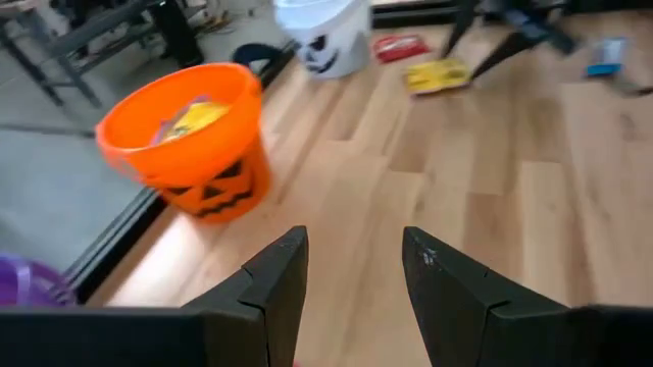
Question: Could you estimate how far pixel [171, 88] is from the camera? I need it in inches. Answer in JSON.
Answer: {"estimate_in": 14.1}

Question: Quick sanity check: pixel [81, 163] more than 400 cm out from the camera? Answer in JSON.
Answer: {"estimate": false}

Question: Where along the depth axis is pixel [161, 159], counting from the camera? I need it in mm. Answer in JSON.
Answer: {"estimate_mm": 265}

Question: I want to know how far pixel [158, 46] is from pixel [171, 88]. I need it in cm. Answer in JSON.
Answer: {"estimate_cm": 388.0}

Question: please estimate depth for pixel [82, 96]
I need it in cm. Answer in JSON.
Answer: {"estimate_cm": 313.9}

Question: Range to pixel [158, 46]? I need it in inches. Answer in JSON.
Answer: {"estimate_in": 140.1}

